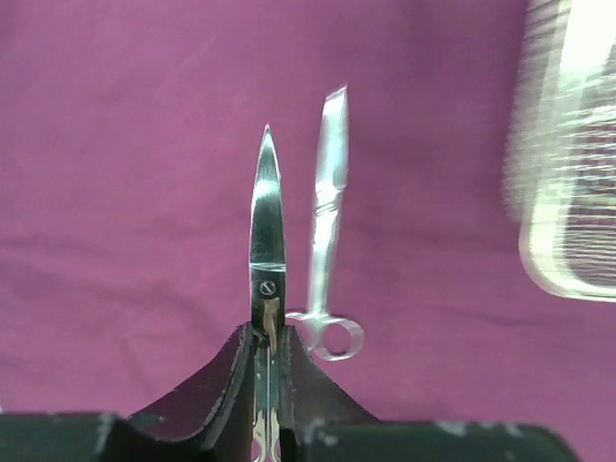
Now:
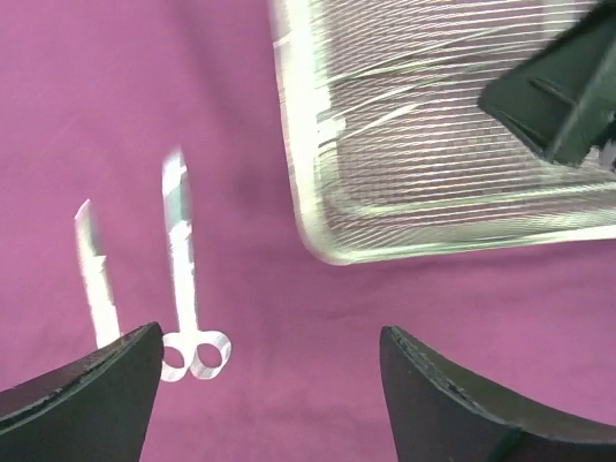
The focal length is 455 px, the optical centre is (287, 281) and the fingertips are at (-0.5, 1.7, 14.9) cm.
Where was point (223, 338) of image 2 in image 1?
[357, 328]
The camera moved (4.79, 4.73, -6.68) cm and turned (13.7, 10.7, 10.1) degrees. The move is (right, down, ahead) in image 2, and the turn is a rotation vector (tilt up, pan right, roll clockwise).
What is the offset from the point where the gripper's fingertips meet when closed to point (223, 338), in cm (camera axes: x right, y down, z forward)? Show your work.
Same point in image 1: (357, 328)
Lens distortion: small
Corrected for the turn = (357, 328) rotated by (-13.7, -10.7, -10.1) degrees = (290, 435)
Disparity in y = 435 − 338 = 97 px
Pixels from centre = 435 − 281 = 154 px
Depth = (focal length × move down − pixels from centre × move ahead) ÷ disparity = (455 × 4.73 − 154 × (-6.68)) ÷ 97 = (2152.15 − (-1028.72)) ÷ 97 = 3180.87 ÷ 97 = 32.8 cm
Right of the camera = (x − centre x) × depth ÷ focal length = (223 − 287) × 32.8 ÷ 455 = -4.6 cm
Down from the camera = (y − centre y) × depth ÷ focal length = (338 − 281) × 32.8 ÷ 455 = 4.1 cm
From the fingertips = (right, down, depth) − fingertips = (-4.6, 4.1, 32.8) − (-0.5, 1.7, 14.9) = (-4.1, 2.4, 17.9) cm
Between the fingers? no
